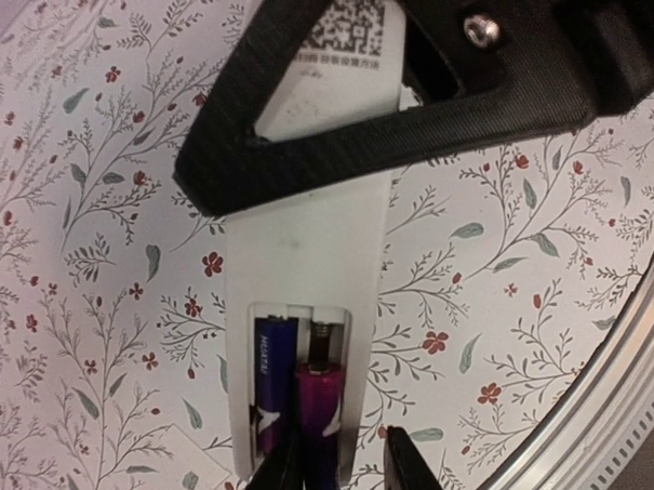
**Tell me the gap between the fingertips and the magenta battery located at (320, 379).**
1.0 inches.

